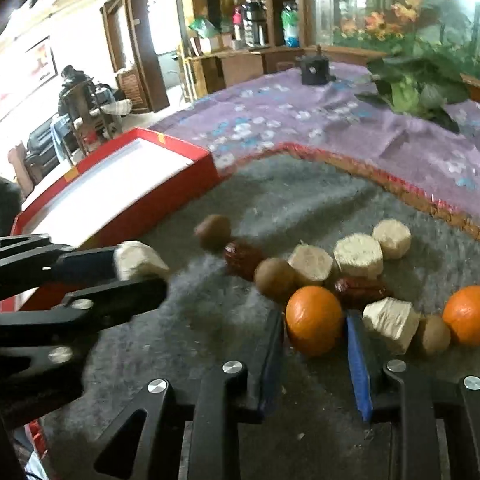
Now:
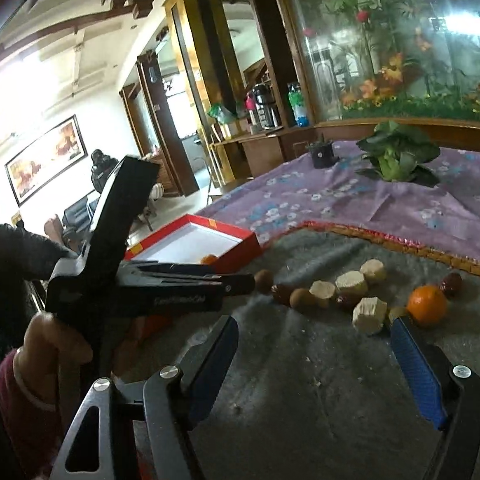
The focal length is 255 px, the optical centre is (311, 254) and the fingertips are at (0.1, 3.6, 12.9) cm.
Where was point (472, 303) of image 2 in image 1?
out of view
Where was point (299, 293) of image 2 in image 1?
[272, 266]
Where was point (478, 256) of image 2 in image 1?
out of view
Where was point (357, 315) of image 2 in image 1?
[372, 325]
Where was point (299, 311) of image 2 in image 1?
[271, 297]
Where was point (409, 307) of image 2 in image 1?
[450, 317]
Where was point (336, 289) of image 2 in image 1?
[335, 264]
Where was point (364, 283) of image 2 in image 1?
[381, 260]
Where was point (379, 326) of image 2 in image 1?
[404, 347]
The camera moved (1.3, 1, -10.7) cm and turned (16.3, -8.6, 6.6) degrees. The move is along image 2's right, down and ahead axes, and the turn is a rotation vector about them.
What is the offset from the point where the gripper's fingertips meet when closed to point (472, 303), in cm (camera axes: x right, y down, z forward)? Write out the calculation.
Match in image 1: out of view, so can't triangulate
Depth ≈ 19.8 cm
Right of the camera ≈ 14.9 cm
Down from the camera ≈ 4.5 cm
Offset = (right, down, depth) - fingertips = (14.9, 4.5, 19.8) - (0.1, 3.6, 12.9) = (14.8, 0.9, 6.9) cm
Is that point where the fingertips would close? no
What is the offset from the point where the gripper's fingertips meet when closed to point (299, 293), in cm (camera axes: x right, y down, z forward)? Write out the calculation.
Match in image 1: (272, 266)
Lens distortion: small
With the camera's turn undone = (272, 266) rotated by (-16.3, 8.6, -6.6) degrees = (316, 344)
Shift in y = 344 - 293 = 51 px
Pixels from centre = 344 - 254 = 90 px
Depth = (focal length * move down - pixels from centre * move ahead) / shift = (255 * 1 - 90 * (-10.7)) / 51 = (255 - (-963)) / 51 = 1218 / 51 = 23.9 cm
Right of the camera = (x - centre x) * depth / focal length = (299 - 311) * 23.9 / 255 = -1.1 cm
Down from the camera = (y - centre y) * depth / focal length = (293 - 254) * 23.9 / 255 = 3.7 cm
Offset = (right, down, depth) - fingertips = (-1.1, 3.7, 23.9) - (0.1, 3.6, 12.9) = (-1.2, 0.1, 11.0) cm
Is that point where the fingertips would close? no
